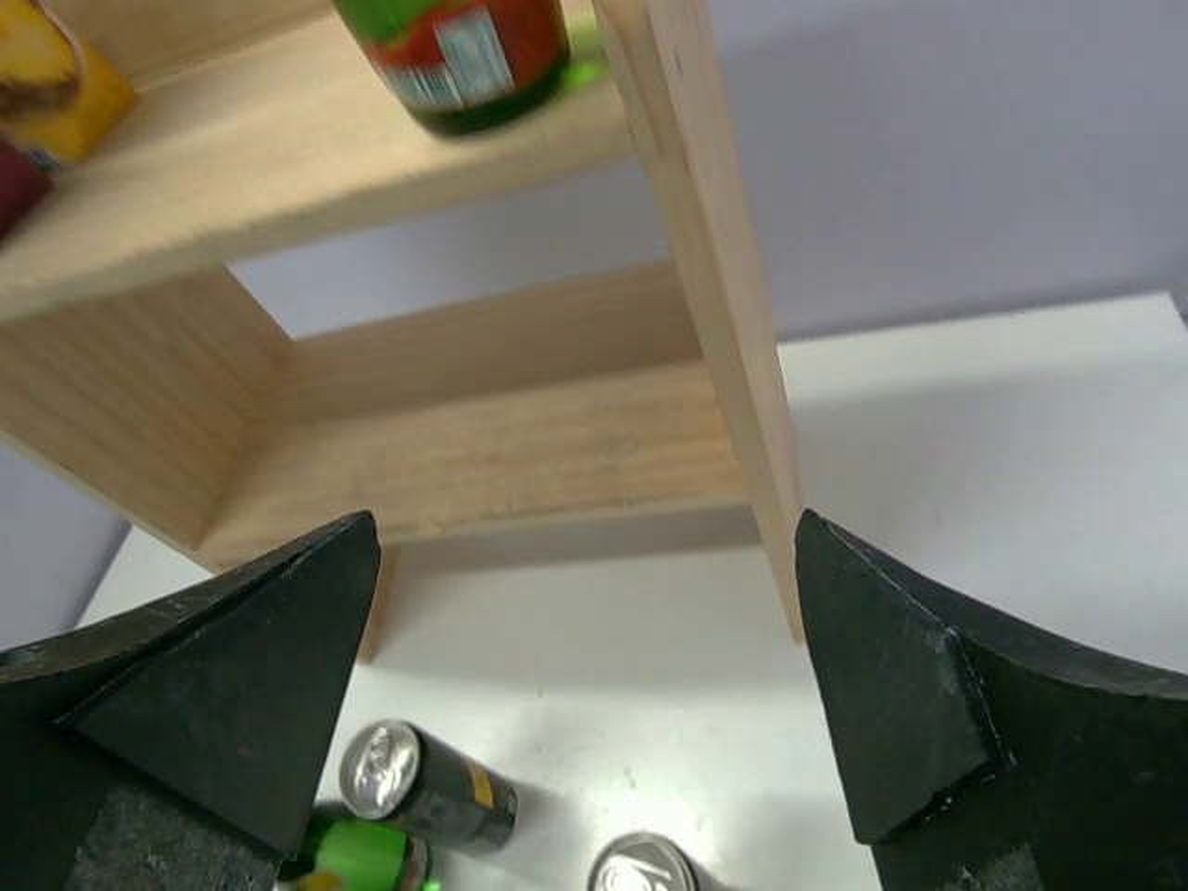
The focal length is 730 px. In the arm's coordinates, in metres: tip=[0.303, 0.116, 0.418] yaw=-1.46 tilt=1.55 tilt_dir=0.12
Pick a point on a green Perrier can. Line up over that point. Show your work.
Green Perrier can: pixel (348, 852)
Going straight down, the gripper lands at: (824, 858)
Gap right in the image ≈ -0.277 m
Gap up in the image ≈ -0.001 m
Image right, in the arm's axes = (cos(yaw), sin(yaw)) = (cos(-1.46), sin(-1.46)) = (0.111, -0.994)
Image up, in the arm's axes = (-sin(yaw), cos(yaw)) = (0.994, 0.111)
Move = gap right × image right + gap up × image up = -0.277 × (0.111, -0.994) + (-0.001) × (0.994, 0.111) = (-0.032, 0.275) m
Target = tip + move = (0.303, 0.116) + (-0.032, 0.275) = (0.271, 0.391) m
Length of the move = √((-0.032)² + 0.275²) = 0.277 m
Lined up before moving (within 0.02 m)? 0.277 ≥ 0.02, so no
